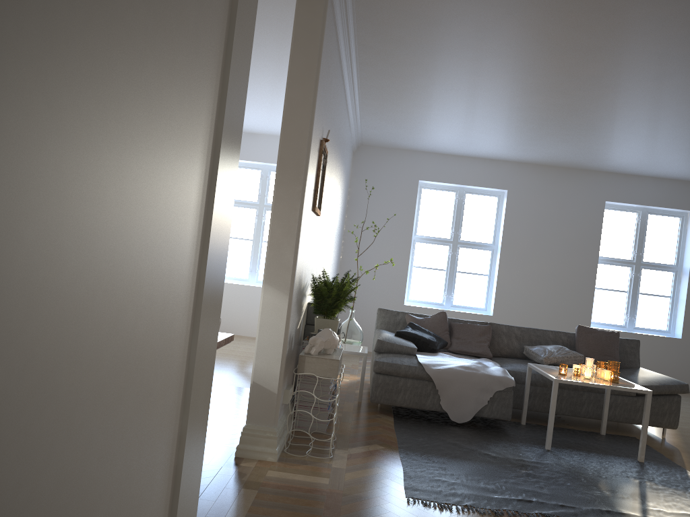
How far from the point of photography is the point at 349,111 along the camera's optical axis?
6083 mm

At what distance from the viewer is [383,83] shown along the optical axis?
5.38 m

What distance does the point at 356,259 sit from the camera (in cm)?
578

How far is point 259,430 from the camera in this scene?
329cm

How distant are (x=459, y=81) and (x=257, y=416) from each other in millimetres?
3318

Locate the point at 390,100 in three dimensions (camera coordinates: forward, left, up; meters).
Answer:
(5.88, -0.45, 1.65)

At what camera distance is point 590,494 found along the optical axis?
3.33m

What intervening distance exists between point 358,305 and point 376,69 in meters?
3.82

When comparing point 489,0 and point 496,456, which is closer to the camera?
point 489,0

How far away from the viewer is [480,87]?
5.16 meters

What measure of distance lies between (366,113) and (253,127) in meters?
2.00

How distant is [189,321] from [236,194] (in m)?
7.67

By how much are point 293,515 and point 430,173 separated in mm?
6167

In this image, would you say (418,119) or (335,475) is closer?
(335,475)

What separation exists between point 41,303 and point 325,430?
11.6 ft

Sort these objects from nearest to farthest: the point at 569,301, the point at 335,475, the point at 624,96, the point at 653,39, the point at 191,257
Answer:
the point at 191,257 < the point at 335,475 < the point at 653,39 < the point at 624,96 < the point at 569,301

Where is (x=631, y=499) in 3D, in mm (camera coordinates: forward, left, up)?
(3340, -1603, -1294)

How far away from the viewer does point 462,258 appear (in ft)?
27.4

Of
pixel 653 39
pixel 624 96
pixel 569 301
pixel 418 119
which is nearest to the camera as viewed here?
pixel 653 39

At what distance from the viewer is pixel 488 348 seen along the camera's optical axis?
219 inches

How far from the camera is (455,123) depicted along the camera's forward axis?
21.1 feet

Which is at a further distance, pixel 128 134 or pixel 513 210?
pixel 513 210

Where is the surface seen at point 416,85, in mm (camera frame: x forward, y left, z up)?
(5327, -634, 1625)
